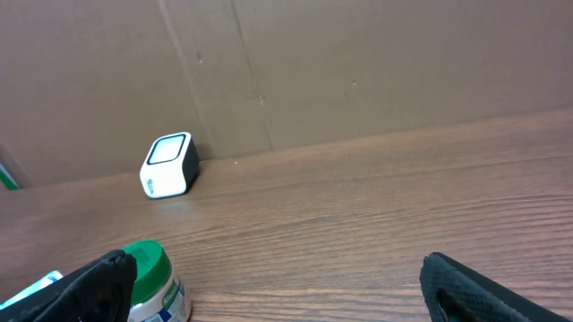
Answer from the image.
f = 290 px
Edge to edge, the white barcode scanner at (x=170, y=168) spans 116mm.
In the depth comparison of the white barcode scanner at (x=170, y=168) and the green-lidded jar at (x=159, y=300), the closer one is the green-lidded jar.
